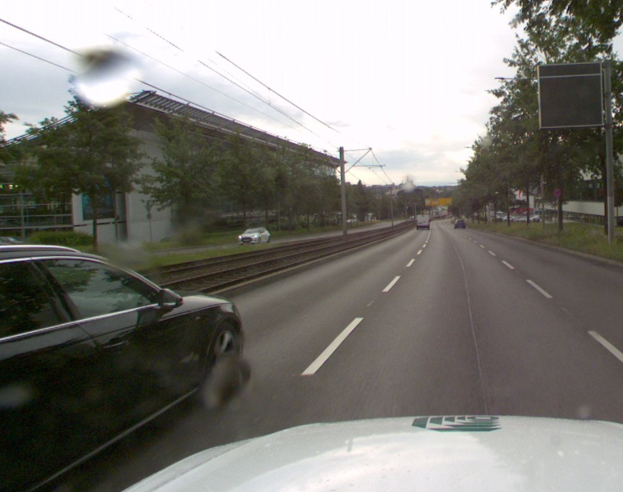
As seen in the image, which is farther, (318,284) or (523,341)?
(318,284)

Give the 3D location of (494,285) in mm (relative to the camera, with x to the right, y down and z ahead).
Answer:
(4074, 900, 11321)

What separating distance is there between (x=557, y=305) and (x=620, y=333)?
7.30 ft

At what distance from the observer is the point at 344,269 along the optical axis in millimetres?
16103

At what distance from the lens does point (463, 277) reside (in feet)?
43.2

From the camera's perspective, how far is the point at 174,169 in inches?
2035

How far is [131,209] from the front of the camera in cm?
7284

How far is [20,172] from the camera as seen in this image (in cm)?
3747

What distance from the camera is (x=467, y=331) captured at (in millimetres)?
6860

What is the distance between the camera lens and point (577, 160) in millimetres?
29082

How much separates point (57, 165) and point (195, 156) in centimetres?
1570

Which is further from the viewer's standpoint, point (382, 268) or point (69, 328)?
point (382, 268)

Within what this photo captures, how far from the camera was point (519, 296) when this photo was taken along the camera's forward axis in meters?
9.51

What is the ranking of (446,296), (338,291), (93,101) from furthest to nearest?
(93,101)
(338,291)
(446,296)

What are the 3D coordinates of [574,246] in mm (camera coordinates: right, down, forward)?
(11302, 79, 21096)

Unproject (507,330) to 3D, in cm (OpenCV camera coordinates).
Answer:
(261, 113, 676)

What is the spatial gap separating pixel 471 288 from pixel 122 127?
36539 millimetres

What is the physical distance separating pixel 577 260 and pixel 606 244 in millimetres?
1704

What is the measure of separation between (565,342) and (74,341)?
5.01 metres

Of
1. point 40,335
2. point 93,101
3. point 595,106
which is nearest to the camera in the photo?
point 40,335

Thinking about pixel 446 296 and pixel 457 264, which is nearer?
pixel 446 296

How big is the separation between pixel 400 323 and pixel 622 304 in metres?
3.95

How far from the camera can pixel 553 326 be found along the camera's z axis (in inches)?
270
